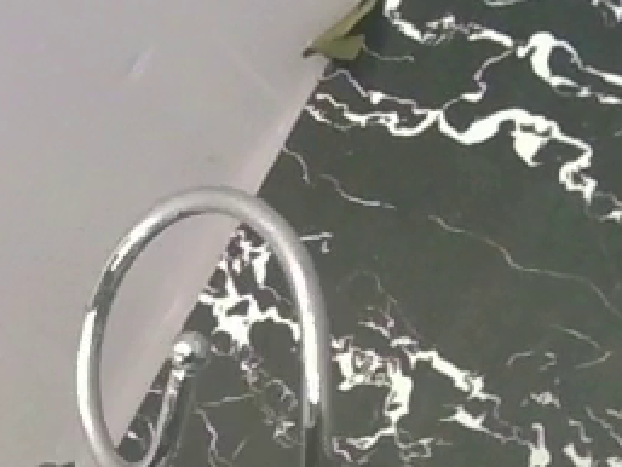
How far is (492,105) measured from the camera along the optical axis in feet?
1.787

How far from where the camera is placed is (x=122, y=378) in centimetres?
60.9

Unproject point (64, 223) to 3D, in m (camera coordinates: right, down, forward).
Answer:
(-0.129, -0.005, 0.543)

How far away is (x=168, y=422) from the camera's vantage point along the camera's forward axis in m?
0.596

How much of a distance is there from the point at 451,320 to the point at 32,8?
24.6 centimetres

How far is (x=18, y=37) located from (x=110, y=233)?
4.84 inches

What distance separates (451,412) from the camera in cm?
50.0

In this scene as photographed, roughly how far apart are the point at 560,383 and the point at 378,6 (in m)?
0.247

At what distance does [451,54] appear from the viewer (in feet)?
1.873

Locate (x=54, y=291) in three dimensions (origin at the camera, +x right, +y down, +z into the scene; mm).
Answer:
(-138, 31, 554)

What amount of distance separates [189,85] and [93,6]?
76 mm

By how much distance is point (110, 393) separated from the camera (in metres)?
0.606

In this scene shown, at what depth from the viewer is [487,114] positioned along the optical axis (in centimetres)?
54.5

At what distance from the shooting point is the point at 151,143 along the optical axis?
1.851 ft

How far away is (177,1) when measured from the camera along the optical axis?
543mm

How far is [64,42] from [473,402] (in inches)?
10.18

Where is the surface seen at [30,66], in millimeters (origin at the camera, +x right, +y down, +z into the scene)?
(-134, -78, 499)
